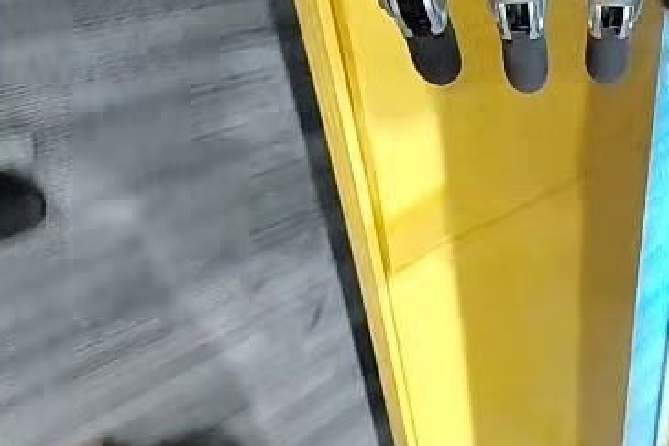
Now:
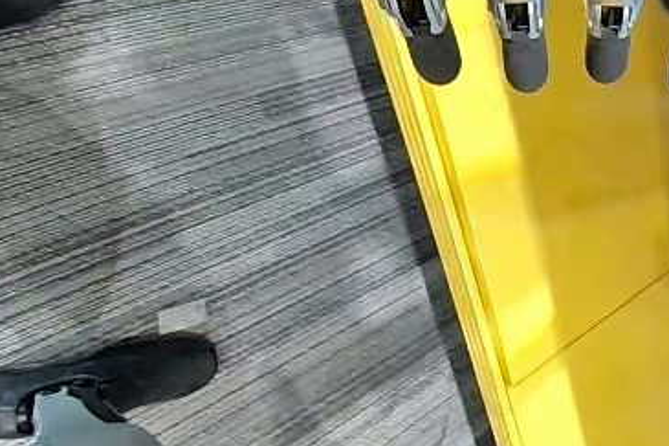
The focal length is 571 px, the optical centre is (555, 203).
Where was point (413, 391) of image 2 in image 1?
[286, 270]
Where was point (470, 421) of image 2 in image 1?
[347, 305]
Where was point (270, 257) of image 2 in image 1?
[117, 98]
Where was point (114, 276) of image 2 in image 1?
out of view
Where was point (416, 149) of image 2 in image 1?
out of view
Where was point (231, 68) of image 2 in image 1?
out of view
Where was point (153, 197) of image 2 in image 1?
out of view
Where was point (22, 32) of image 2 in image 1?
out of view
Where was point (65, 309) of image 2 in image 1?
out of view
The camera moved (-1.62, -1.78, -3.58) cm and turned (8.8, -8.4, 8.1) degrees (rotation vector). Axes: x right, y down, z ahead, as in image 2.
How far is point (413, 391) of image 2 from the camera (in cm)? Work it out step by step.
In image 1: (286, 270)
Lens distortion: small
With the camera's turn undone = (286, 270) rotated by (-8.8, 8.4, -8.1) degrees = (393, 386)
Disparity in x = 393 - 413 = -20 px
Pixels from centre = 393 - 555 = -162 px
Depth = (focal length * move right - pixels from centre * move ahead) / disparity = (571 * (-1.62) - (-162) * (-3.58)) / (-20) = (-925.02 - 579.96) / (-20) = -1504.98 / (-20) = 75.2 cm
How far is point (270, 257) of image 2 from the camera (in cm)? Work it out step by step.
In image 1: (117, 98)
Lens distortion: small
With the camera's turn undone = (117, 98) rotated by (-8.8, 8.4, -8.1) degrees = (237, 243)
Disparity in x = 237 - 270 = -33 px
Pixels from centre = 237 - 555 = -318 px
Depth = (focal length * move right - pixels from centre * move ahead) / disparity = (571 * (-1.62) - (-318) * (-3.58)) / (-33) = (-925.02 - 1138.44) / (-33) = -2063.46 / (-33) = 62.5 cm
